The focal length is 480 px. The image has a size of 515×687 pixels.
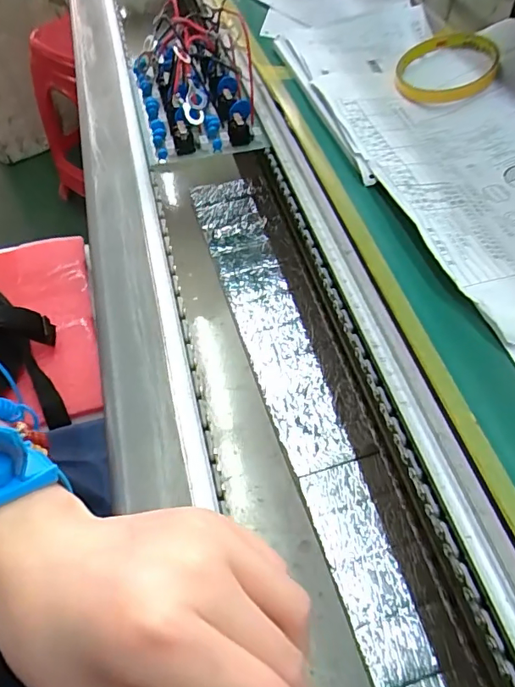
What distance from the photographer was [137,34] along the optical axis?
1.031 metres

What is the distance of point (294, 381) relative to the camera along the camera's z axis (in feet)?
1.244

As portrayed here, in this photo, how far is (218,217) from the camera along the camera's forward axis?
0.485 m

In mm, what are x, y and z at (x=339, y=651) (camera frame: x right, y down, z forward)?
(49, 183, 289)

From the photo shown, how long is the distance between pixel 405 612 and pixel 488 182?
29.3 centimetres

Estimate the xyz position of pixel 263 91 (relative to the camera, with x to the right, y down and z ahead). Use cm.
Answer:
(0.5, -22.5, 42.0)

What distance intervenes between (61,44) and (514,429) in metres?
1.261

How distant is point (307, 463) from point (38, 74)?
4.219 feet

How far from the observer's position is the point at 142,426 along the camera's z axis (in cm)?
24.6

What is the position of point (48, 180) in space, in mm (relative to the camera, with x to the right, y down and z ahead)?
(-792, -621, 1798)

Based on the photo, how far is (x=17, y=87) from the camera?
4.724 feet

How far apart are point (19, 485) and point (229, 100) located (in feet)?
1.134

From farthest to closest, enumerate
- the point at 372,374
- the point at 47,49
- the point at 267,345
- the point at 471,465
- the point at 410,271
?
1. the point at 47,49
2. the point at 267,345
3. the point at 410,271
4. the point at 372,374
5. the point at 471,465

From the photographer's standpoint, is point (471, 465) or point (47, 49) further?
point (47, 49)

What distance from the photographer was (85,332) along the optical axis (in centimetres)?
61.9

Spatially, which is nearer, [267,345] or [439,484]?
[439,484]

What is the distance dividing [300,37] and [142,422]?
1.378 ft

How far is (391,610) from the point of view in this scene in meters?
0.292

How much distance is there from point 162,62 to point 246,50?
0.081 metres

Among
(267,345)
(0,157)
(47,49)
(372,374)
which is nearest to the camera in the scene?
(372,374)

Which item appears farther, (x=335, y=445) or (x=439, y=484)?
(x=335, y=445)

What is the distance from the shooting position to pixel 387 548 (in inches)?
12.26

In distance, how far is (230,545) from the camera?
16.2 cm
